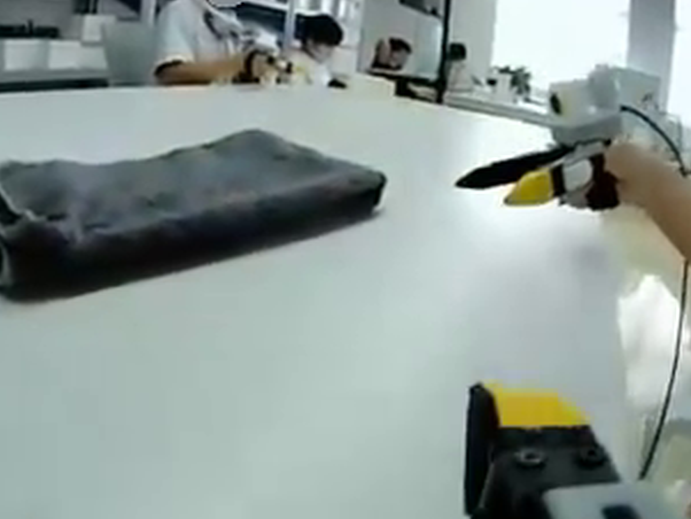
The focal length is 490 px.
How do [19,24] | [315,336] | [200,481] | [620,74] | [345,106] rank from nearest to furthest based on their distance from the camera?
[200,481], [315,336], [345,106], [19,24], [620,74]

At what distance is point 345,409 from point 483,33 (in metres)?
6.551

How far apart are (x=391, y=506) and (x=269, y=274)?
0.193 m

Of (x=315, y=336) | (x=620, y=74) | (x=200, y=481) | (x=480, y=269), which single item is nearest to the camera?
(x=200, y=481)

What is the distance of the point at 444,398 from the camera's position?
0.232 m

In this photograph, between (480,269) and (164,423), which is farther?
(480,269)

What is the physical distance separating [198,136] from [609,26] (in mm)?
6297

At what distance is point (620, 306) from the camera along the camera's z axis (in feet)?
1.160

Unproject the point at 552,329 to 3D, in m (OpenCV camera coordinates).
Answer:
(0.143, 0.052, 0.309)

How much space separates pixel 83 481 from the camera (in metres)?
0.143

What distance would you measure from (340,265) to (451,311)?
0.089m

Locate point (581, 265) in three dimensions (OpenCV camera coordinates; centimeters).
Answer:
(22.9, 1.5, 42.7)

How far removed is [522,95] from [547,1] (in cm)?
240.0

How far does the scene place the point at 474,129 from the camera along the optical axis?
122.6cm

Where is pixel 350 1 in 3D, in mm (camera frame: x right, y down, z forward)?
(149, -2785, 4771)

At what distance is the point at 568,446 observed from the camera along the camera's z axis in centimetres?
9.6

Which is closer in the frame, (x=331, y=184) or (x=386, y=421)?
(x=386, y=421)

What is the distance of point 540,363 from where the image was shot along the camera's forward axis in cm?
27.0

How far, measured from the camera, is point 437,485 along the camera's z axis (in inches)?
7.04

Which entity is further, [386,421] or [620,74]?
[620,74]

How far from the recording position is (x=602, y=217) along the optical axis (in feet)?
1.993

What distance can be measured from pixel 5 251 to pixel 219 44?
67.46 inches

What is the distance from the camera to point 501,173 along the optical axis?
1.680 ft
